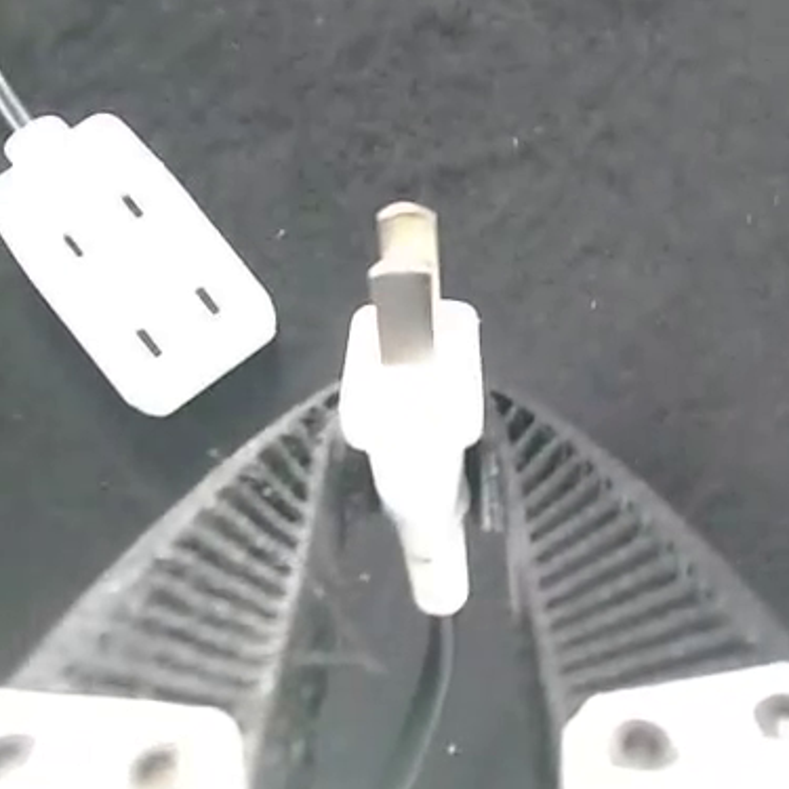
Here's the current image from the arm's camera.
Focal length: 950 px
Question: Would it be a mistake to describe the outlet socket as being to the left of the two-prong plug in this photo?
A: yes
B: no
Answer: B

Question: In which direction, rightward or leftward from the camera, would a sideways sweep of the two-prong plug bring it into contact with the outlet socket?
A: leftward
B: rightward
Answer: A

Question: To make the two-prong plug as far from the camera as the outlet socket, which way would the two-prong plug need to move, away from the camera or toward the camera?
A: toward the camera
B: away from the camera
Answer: B

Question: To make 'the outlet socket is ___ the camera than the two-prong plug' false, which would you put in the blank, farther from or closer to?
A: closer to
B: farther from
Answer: A

